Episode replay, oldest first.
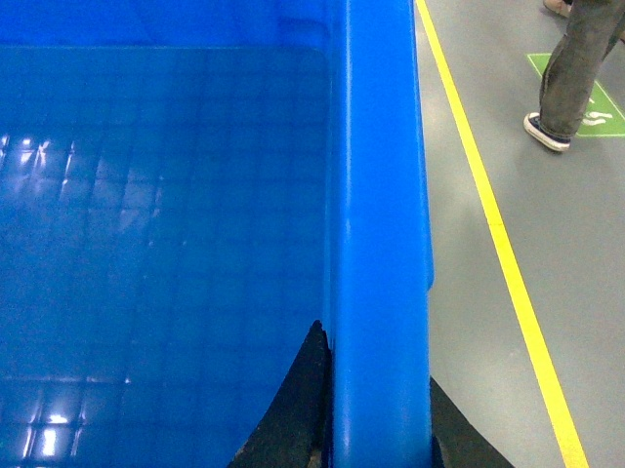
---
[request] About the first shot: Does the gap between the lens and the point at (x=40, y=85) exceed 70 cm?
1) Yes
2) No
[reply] 2)
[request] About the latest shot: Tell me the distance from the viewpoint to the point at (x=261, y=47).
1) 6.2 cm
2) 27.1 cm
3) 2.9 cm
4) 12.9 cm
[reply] 2)
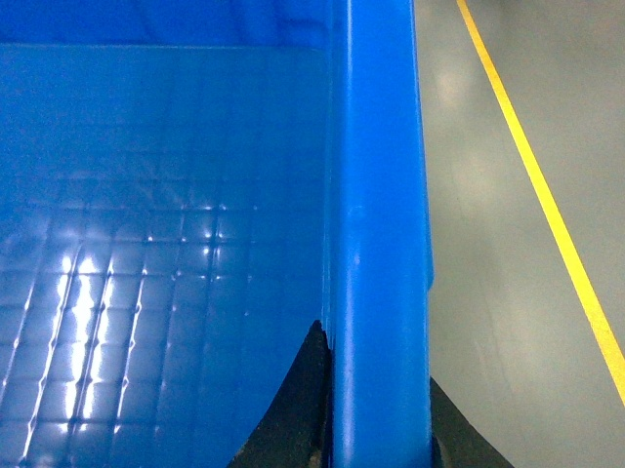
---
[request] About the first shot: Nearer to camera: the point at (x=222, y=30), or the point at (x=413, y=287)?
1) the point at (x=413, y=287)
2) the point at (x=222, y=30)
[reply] 1)
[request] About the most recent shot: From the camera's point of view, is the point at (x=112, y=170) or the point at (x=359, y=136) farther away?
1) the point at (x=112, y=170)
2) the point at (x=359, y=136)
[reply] 1)
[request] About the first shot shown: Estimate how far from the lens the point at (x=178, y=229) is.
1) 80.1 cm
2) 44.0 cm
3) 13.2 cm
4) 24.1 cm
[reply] 4)
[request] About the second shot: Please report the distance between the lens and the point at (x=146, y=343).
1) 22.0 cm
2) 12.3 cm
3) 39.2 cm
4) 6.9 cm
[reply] 1)
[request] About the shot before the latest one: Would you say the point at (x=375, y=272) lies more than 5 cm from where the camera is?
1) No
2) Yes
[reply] 2)
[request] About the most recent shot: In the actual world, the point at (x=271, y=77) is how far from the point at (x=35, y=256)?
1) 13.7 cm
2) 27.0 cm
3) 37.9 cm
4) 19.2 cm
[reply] 4)
